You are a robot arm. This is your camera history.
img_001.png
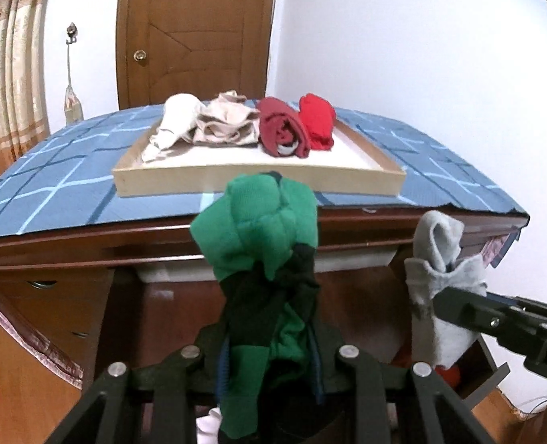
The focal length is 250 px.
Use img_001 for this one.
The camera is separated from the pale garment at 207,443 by 13.9 cm.
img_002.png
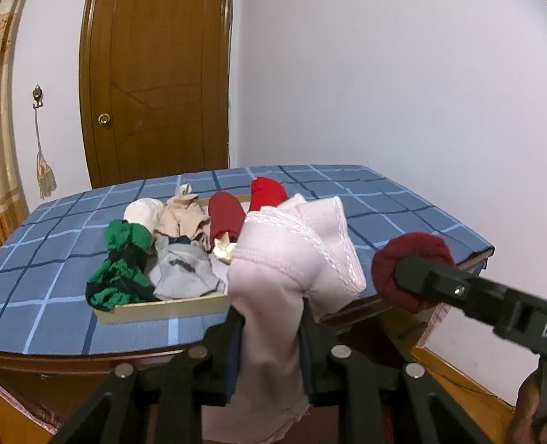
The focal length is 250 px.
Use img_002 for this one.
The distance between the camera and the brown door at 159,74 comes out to 108.6 cm.
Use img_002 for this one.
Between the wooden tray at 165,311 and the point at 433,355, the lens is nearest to the wooden tray at 165,311.
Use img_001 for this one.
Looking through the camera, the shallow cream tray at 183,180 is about 21.0 cm away.
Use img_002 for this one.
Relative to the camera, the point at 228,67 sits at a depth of 131.6 cm.
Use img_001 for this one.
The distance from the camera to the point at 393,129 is 58.6 cm.
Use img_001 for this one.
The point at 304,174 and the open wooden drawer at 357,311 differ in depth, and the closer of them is the point at 304,174.
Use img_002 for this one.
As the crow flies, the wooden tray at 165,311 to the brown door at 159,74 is 136.1 cm.
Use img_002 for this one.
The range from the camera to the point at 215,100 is 138.0 cm.
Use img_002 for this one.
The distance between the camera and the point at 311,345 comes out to 7.9 cm.
